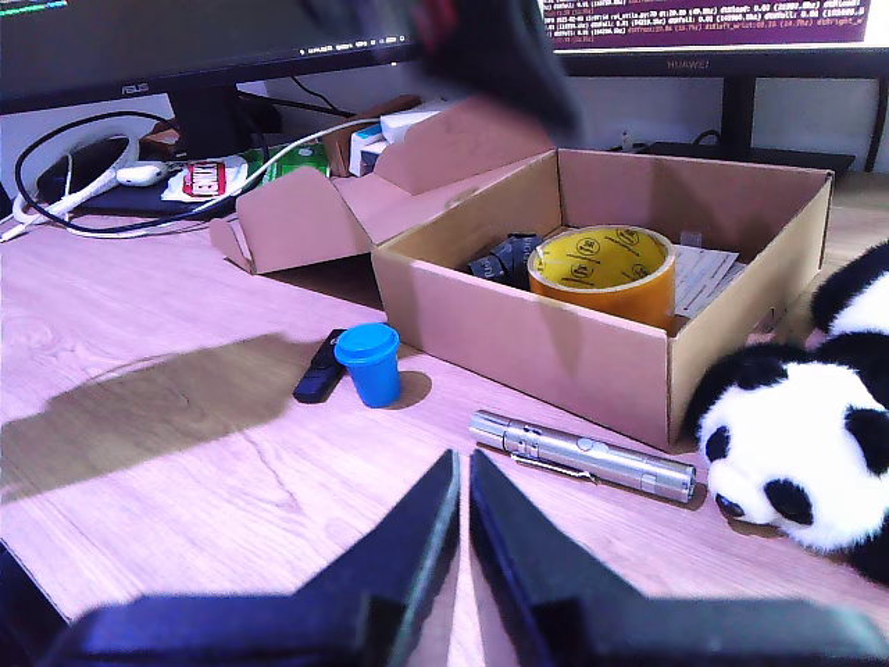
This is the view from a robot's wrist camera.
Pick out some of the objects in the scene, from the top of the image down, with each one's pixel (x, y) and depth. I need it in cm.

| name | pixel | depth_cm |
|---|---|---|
| computer monitor | [738, 42] | 44.0 |
| computer monitor | [54, 53] | 70.0 |
| green packet | [313, 154] | 74.2 |
| cardboard box | [303, 217] | 45.0 |
| yellow tape roll | [628, 273] | 41.4 |
| blue cup | [368, 352] | 35.3 |
| black usb stick | [324, 373] | 40.0 |
| cardboard box | [638, 382] | 29.2 |
| panda plush toy | [795, 439] | 23.8 |
| silver flashlight | [550, 449] | 30.4 |

